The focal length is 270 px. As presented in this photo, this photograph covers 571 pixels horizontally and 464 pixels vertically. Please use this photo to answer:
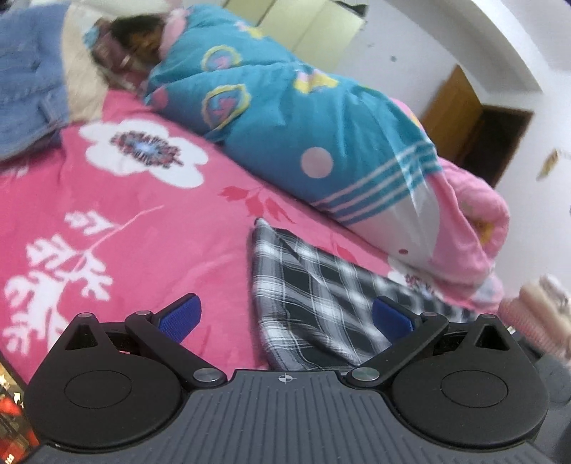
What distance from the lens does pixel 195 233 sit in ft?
0.860

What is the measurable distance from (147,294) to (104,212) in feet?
0.328

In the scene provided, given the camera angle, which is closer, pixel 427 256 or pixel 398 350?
pixel 398 350

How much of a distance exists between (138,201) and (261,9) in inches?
82.27

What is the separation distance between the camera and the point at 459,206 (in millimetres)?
640

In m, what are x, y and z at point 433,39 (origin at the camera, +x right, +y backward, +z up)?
(1.489, -1.846, 1.982)

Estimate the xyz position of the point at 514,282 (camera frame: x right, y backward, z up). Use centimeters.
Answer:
(154.0, -129.3, -31.6)

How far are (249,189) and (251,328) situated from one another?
312 millimetres

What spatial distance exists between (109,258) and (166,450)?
0.173 meters

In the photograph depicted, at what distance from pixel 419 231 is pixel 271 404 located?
525mm

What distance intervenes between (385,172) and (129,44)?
869mm

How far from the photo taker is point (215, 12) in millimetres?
618

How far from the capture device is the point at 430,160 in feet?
1.495

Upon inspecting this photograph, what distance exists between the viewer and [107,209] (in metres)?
0.209

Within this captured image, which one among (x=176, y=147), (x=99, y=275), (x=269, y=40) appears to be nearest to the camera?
(x=99, y=275)

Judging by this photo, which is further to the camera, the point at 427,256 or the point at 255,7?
the point at 255,7

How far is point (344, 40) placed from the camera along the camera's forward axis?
66.17 inches

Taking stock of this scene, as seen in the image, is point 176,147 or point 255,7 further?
point 255,7

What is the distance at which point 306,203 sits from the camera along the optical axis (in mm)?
541

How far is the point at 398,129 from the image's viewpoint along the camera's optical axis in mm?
449

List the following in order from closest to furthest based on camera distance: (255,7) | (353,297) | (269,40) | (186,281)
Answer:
(186,281) → (353,297) → (269,40) → (255,7)

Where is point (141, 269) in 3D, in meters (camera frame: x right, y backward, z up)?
(-0.108, -0.179, -0.025)

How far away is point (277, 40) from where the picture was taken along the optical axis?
5.372 feet
